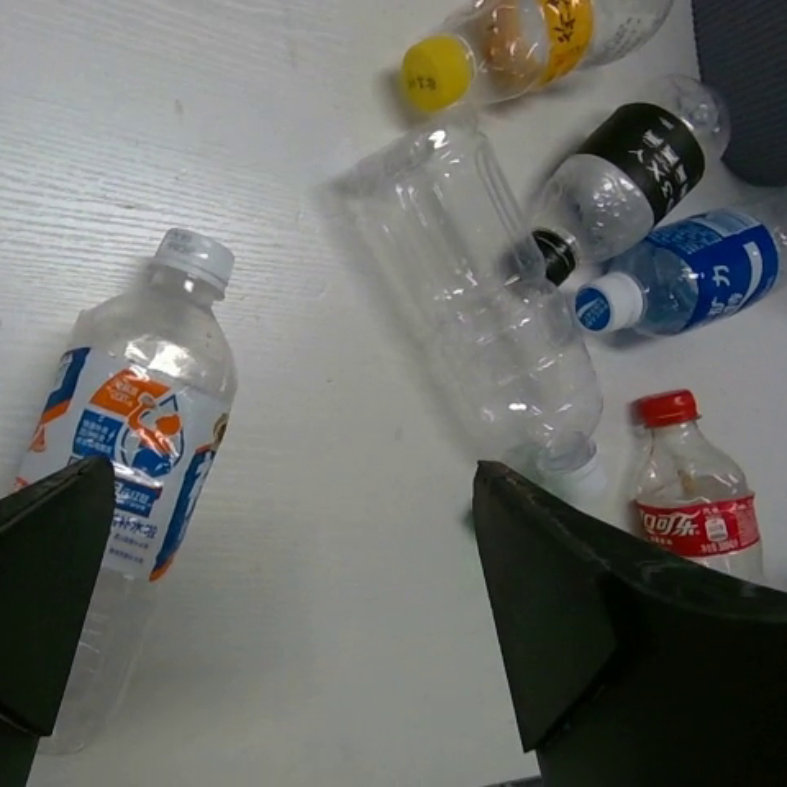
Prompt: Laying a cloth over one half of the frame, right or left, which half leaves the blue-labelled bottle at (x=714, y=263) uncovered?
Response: left

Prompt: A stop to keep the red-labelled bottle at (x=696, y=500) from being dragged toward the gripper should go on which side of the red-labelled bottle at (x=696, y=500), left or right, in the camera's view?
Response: left

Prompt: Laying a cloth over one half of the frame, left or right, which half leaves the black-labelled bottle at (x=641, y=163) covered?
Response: right

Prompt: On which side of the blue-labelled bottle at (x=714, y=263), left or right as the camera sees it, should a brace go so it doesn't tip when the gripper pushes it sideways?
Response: right

